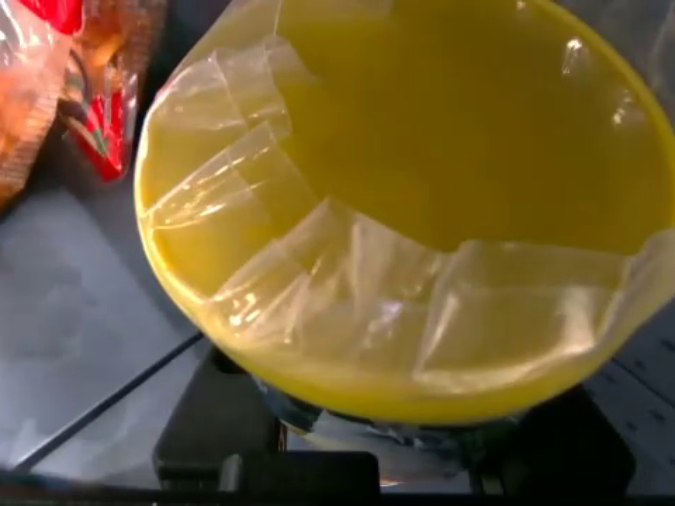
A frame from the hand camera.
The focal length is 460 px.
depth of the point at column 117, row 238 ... 33.4 cm.
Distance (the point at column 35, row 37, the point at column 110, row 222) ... 12.7 cm.
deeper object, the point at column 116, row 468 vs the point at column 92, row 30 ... The point at column 92, row 30.
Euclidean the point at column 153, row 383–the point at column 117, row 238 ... 11.8 cm.
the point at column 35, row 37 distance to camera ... 27.4 cm.
